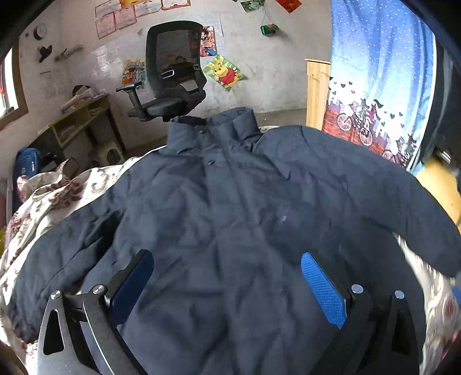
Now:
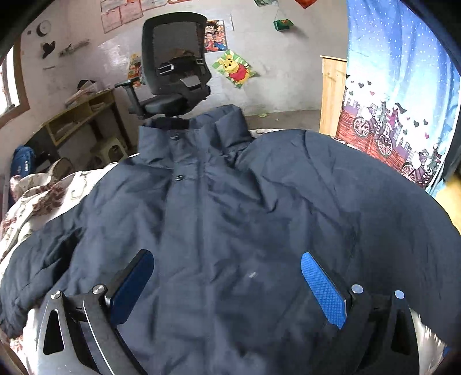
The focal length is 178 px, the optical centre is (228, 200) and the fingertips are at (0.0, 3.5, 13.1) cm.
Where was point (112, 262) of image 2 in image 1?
[167, 228]
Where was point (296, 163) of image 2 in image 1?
[300, 150]
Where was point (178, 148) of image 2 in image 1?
[205, 140]
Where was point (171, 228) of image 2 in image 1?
[217, 196]
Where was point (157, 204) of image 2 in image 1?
[200, 180]
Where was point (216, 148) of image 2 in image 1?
[236, 140]
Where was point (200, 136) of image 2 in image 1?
[221, 131]
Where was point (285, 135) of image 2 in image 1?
[288, 130]
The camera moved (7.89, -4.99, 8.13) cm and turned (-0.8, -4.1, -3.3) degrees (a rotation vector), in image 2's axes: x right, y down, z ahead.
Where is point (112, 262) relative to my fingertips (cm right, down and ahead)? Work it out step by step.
Match in image 1: (167, 228)
Lens distortion: too large to triangulate
Estimated depth ≈ 19.2 cm
Right of the camera ≈ -15.6 cm
Down from the camera ≈ 8.2 cm
From the fingertips = (right, down, depth) - fingertips = (-15.6, 8.2, 19.2) - (0.0, 3.5, 13.1) = (-15.6, 4.7, 6.1) cm
Between the fingers? no
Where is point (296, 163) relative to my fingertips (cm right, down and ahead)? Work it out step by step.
Match in image 1: (300, 150)
Lens distortion: too large to triangulate
Estimated depth ≈ 23.3 cm
Right of the camera ≈ 9.5 cm
Down from the camera ≈ -5.2 cm
From the fingertips = (right, down, depth) - fingertips = (9.5, -5.2, 23.3) - (0.0, 3.5, 13.1) = (9.5, -8.7, 10.2) cm
Between the fingers? no
